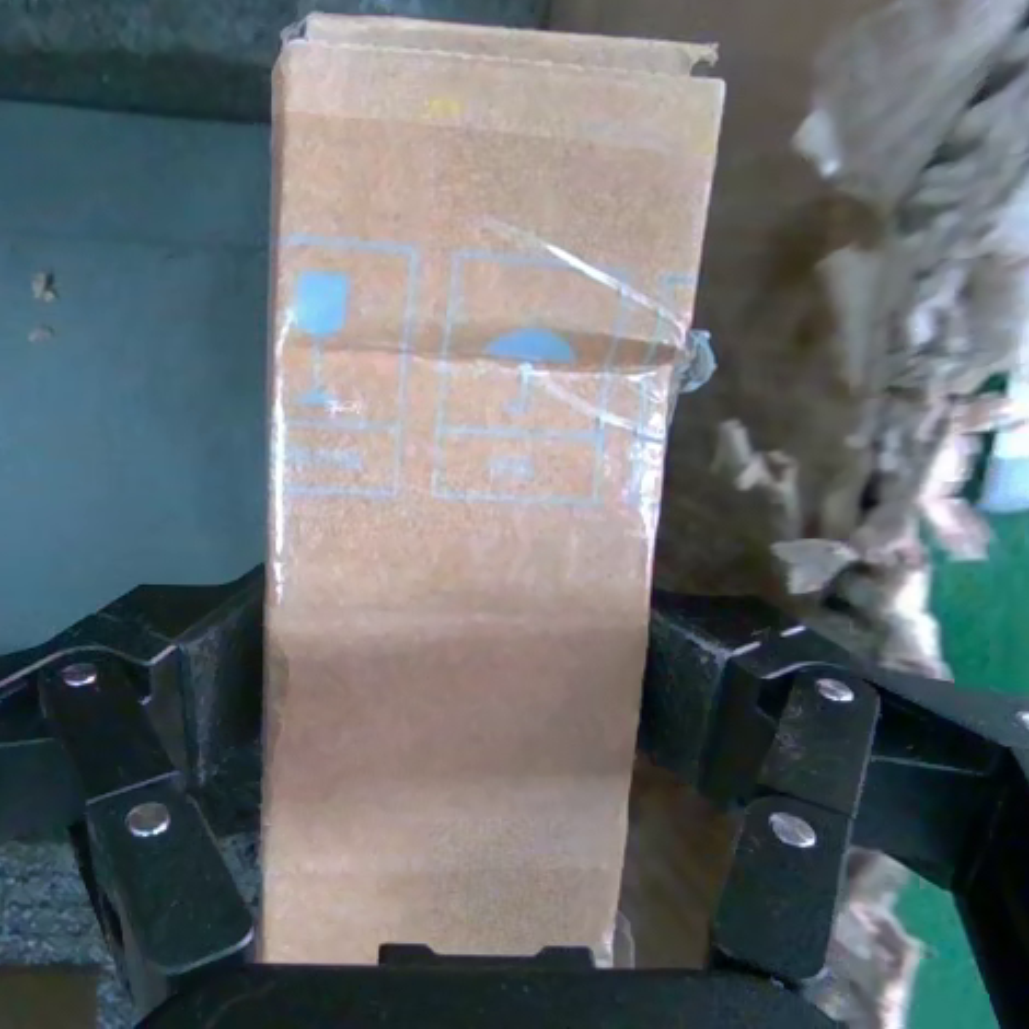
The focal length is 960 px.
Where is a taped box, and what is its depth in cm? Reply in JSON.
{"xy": [495, 154], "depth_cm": 11.2}
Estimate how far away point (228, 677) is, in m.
0.13
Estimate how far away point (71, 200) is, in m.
0.31
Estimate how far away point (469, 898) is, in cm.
13.4
